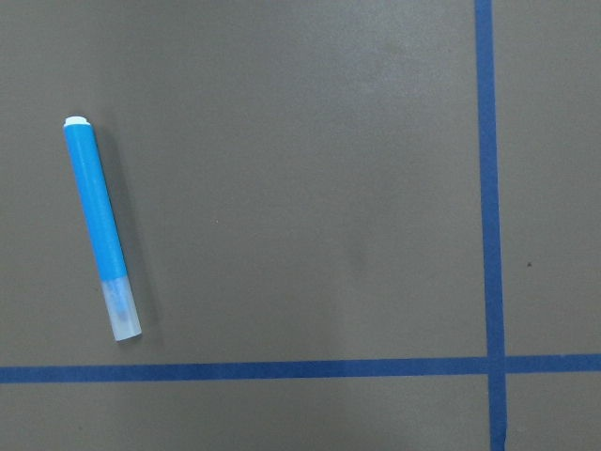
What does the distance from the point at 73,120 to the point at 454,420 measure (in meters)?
0.282

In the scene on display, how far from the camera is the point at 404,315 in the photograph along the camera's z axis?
0.253 metres

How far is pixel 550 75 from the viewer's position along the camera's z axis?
0.252m

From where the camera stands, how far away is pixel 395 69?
0.256 m

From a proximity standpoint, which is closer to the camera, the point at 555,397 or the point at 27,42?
the point at 555,397

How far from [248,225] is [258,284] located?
36 millimetres

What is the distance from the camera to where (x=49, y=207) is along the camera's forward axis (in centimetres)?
26.5

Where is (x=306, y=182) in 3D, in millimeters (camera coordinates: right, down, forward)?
(4, -24, 258)

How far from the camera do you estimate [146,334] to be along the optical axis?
261 mm

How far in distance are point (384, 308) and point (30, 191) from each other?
8.92 inches

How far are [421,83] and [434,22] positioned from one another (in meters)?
0.037

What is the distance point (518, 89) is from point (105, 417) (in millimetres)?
313

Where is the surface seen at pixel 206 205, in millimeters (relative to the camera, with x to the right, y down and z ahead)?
(-57, -11, 260)

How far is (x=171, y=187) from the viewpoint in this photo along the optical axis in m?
0.262

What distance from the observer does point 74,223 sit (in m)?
0.264

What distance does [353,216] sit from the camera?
0.256m

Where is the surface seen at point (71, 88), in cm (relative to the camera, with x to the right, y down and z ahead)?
(-14.1, -8.3, 26.6)

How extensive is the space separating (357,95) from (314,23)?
0.051 m

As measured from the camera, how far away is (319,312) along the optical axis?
0.839 feet
